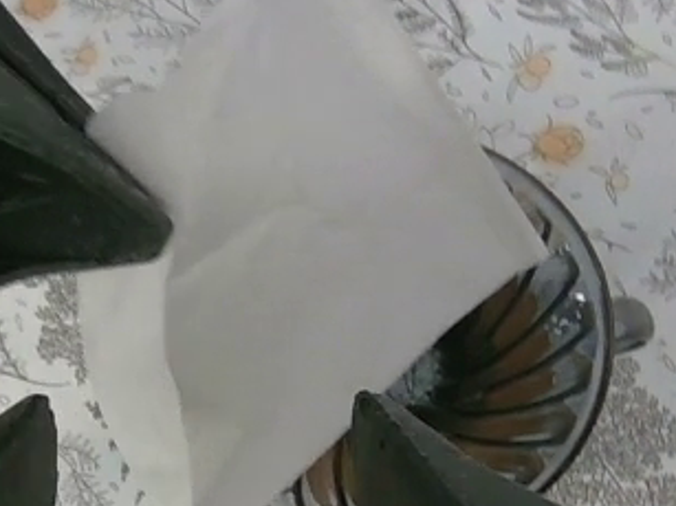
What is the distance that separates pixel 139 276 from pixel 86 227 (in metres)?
0.020

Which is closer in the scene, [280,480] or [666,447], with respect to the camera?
[280,480]

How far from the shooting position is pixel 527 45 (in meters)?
0.414

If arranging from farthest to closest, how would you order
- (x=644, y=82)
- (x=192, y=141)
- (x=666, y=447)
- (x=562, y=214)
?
(x=644, y=82) > (x=666, y=447) > (x=562, y=214) > (x=192, y=141)

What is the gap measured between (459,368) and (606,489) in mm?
124

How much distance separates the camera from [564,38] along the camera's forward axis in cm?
41.3

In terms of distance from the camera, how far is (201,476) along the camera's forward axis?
0.178 meters

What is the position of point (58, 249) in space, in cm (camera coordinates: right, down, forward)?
(-5.4, -0.1, 16.1)

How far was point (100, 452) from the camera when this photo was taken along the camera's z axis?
38.9 cm

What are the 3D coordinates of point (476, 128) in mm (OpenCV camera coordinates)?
(61, -56, 407)

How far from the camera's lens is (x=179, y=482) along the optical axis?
0.589ft

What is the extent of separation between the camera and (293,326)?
0.176 metres

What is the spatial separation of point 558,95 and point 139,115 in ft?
0.943

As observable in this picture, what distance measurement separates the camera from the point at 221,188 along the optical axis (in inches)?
6.58

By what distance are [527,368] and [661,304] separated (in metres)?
0.154

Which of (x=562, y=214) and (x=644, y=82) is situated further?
(x=644, y=82)

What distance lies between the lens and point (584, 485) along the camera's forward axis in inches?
14.36

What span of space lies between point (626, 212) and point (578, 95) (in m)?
0.057

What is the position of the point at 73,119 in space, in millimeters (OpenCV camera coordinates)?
(-46, -23, 146)

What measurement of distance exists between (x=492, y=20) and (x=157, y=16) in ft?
0.540

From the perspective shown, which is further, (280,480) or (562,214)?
(562,214)

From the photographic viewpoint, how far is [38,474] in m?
0.125

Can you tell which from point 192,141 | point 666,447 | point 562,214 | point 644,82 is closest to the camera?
point 192,141
